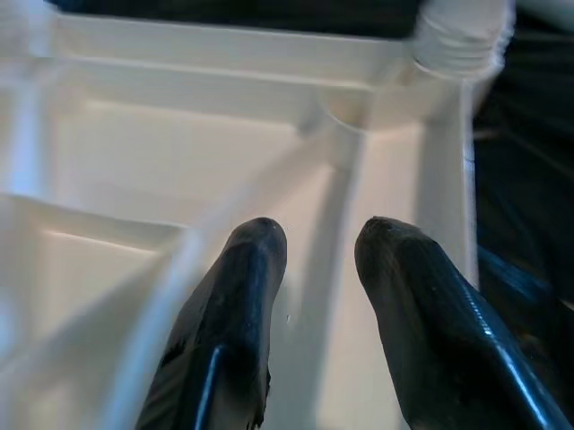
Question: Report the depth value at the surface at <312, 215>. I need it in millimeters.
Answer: 163 millimeters

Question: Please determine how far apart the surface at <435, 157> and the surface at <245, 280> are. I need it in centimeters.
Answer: 13.6 centimeters

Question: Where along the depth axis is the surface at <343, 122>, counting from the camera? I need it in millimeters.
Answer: 188 millimeters

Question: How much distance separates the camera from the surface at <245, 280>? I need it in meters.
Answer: 0.067 meters

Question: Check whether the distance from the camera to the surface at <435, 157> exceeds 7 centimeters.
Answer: yes

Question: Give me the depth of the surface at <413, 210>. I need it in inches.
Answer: 6.2 inches

